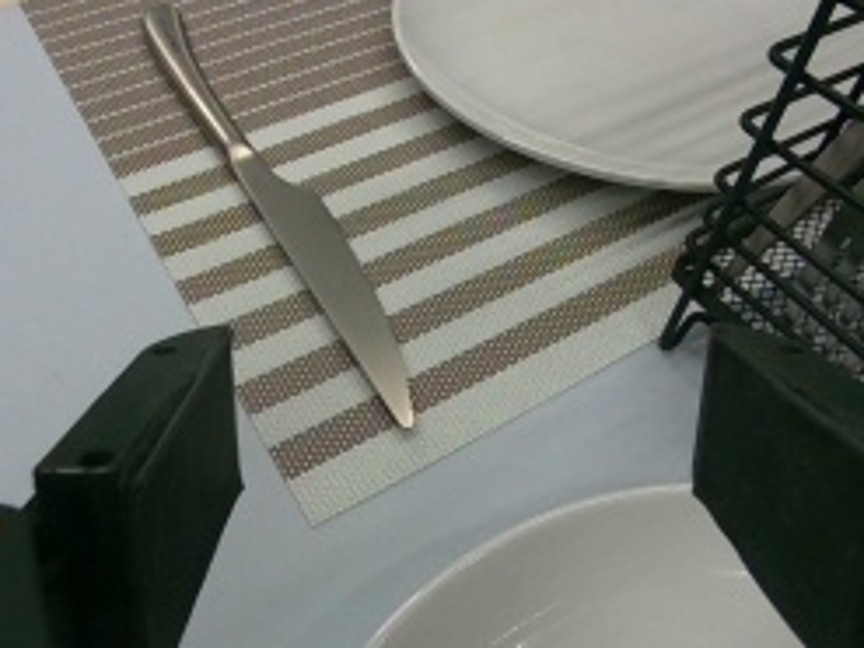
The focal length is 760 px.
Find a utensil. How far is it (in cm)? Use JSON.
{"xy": [309, 232], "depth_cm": 24.8}
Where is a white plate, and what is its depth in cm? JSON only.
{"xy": [596, 632], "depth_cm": 16.3}
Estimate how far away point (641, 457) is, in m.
0.205
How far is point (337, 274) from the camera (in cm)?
23.8
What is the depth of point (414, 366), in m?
0.221
